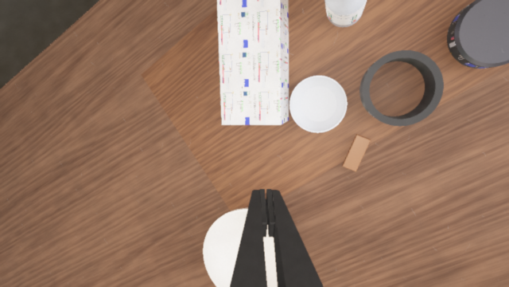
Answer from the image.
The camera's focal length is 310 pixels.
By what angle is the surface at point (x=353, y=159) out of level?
0°.
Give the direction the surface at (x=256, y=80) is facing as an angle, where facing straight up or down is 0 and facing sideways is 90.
0°.
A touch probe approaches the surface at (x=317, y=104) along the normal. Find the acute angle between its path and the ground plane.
90°.
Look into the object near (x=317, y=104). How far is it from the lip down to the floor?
2.3 cm.
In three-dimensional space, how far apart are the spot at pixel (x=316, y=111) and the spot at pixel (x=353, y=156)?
8.6 cm.
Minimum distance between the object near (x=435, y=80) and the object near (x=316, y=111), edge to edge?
1.9 cm.
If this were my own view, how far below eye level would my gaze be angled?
72°.
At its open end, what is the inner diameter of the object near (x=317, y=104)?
7.7 cm.
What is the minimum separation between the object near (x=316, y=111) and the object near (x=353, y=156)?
3.3 cm.
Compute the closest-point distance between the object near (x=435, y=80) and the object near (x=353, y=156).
3.0 cm.
